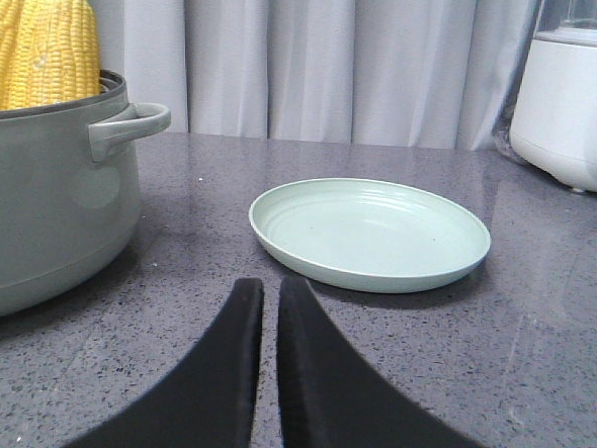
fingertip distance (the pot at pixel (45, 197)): 9 inches
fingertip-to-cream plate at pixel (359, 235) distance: 13 inches
